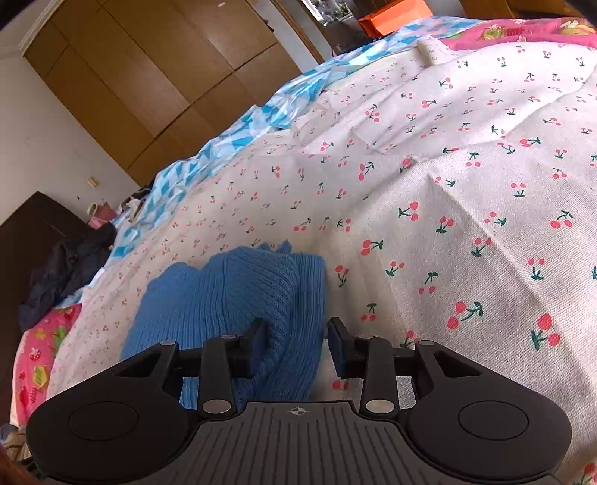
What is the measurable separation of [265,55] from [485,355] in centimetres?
224.7

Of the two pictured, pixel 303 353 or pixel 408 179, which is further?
pixel 408 179

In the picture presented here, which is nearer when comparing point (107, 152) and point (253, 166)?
point (253, 166)

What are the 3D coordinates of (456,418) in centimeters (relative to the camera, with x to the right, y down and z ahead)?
(3.6, 3.6, 4.8)

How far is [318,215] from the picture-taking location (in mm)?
247

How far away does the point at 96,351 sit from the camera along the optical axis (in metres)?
0.383

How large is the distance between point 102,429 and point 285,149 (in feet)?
1.201

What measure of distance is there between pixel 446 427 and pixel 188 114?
90.97 inches

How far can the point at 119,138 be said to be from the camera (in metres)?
1.814

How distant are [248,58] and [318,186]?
2030mm

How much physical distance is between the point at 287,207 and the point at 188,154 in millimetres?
2121

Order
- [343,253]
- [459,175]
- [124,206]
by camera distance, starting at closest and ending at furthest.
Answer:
[459,175] < [343,253] < [124,206]

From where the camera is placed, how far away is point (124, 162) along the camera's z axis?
1.955m

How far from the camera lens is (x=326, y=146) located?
33.2 cm

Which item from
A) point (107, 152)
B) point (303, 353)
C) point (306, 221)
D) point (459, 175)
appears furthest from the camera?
point (107, 152)

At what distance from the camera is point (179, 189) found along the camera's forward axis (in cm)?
73.4

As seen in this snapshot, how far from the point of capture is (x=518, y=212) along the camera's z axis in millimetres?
114

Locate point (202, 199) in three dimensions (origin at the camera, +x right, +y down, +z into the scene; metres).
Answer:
(-0.157, -0.095, 0.427)

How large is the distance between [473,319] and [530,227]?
5.8cm

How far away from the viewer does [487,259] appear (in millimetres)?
108

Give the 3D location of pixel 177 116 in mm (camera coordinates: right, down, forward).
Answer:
(-948, -1103, 1830)

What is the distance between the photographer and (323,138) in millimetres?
332
